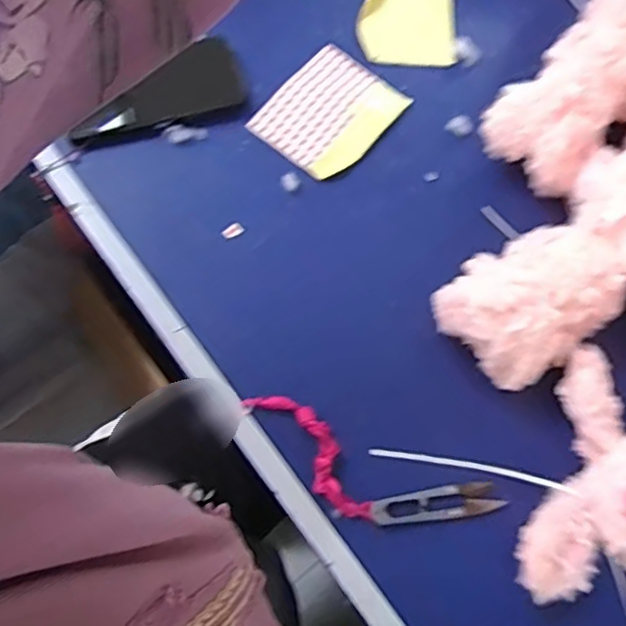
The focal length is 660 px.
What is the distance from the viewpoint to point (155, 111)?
57.3 cm

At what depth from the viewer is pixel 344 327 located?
552mm

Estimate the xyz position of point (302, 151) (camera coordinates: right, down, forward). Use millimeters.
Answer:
(-9, -146, 594)

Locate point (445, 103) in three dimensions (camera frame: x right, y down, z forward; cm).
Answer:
(12.4, -19.7, 61.8)

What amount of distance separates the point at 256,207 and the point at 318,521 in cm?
26.5

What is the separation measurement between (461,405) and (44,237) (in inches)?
19.09

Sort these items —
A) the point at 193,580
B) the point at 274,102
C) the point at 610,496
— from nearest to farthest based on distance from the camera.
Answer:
the point at 193,580
the point at 610,496
the point at 274,102

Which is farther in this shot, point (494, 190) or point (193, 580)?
point (494, 190)

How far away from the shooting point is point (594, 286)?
0.493 metres

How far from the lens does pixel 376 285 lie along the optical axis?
0.565 metres

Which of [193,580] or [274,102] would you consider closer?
[193,580]

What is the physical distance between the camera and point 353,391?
1.745 ft

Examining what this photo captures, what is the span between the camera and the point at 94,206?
56.1 cm

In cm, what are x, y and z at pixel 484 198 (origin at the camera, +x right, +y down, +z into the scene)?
(15.4, -10.4, 59.2)

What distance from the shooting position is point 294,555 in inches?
37.84

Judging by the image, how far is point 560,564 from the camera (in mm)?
458

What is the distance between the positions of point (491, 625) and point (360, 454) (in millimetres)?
159

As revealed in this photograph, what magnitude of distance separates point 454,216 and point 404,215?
0.148 feet

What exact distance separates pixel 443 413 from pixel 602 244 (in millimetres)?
181

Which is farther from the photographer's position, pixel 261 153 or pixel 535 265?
pixel 261 153

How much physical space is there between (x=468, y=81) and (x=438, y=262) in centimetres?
19.1

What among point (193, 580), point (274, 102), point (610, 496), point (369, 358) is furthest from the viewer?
point (274, 102)

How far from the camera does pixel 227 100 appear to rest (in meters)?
0.592
